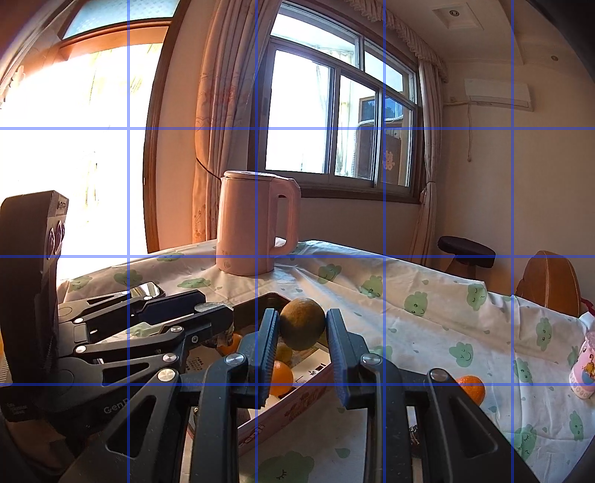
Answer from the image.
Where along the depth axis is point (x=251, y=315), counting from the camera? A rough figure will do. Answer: 31 cm
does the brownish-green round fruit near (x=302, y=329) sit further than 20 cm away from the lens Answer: nope
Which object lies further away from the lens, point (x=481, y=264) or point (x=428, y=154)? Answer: point (x=428, y=154)
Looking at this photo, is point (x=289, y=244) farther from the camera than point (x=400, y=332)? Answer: yep
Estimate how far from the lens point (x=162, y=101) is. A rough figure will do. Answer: 75 cm
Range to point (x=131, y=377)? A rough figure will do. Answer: 7 cm
